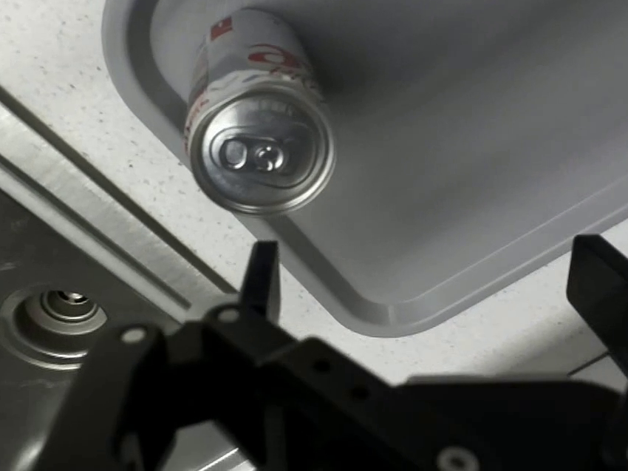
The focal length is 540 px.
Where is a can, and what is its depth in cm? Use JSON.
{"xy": [257, 129], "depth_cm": 19.0}
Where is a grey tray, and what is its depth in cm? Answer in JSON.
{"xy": [553, 69], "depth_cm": 31.3}
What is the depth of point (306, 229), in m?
0.35
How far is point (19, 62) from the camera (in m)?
0.27
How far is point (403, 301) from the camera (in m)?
0.39
